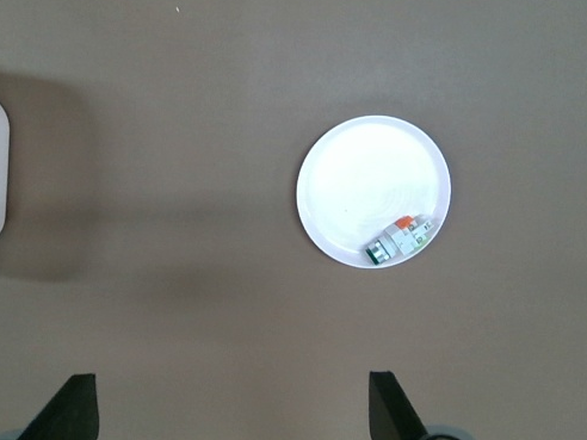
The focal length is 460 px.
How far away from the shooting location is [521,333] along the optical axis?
0.626 meters

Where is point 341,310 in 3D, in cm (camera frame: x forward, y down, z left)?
(61.1, 11.8, -6.2)

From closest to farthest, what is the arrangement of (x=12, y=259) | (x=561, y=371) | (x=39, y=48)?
(x=39, y=48)
(x=12, y=259)
(x=561, y=371)

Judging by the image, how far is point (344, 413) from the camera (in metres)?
0.637

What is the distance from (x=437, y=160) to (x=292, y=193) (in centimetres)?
18.1

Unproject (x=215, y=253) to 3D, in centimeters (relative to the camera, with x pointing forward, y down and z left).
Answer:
(59.1, 4.3, 10.1)

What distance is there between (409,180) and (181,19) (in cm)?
33.9

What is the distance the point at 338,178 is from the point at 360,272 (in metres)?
0.126

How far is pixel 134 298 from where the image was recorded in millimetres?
597

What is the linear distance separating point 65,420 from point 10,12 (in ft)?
1.901

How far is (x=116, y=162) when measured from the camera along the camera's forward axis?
56.5 centimetres

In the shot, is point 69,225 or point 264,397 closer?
point 69,225

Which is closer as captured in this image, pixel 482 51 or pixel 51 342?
pixel 482 51

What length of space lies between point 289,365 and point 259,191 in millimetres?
238

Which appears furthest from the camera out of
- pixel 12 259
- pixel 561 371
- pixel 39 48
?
pixel 561 371

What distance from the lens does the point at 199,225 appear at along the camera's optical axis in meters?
0.584

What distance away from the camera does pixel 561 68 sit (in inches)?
22.32

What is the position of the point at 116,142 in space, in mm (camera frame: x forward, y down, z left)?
(560, -97, 221)

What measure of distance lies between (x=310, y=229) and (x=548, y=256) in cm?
30.7

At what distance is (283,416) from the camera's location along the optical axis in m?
0.635

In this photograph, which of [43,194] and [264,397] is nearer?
[43,194]

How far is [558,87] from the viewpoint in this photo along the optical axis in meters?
0.571

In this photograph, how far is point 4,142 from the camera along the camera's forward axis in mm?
530
